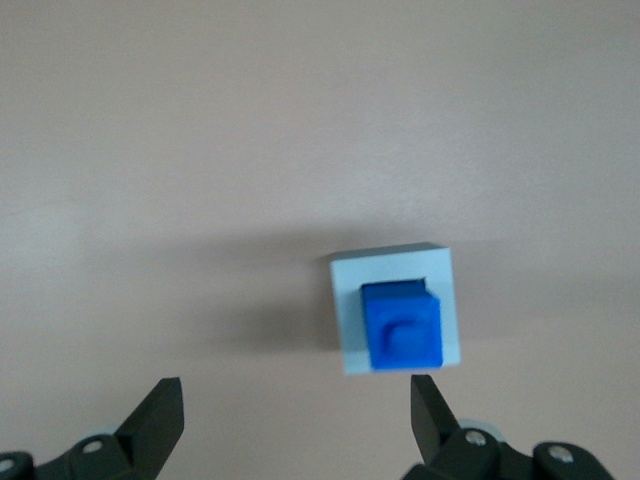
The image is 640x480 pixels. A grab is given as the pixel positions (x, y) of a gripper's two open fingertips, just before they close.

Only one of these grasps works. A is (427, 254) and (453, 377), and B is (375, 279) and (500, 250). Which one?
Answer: A

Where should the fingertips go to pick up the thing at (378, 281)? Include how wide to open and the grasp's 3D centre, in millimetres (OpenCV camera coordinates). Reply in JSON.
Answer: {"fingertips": [[334, 315], [458, 282]], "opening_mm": 88, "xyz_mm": [50, 40, 268]}

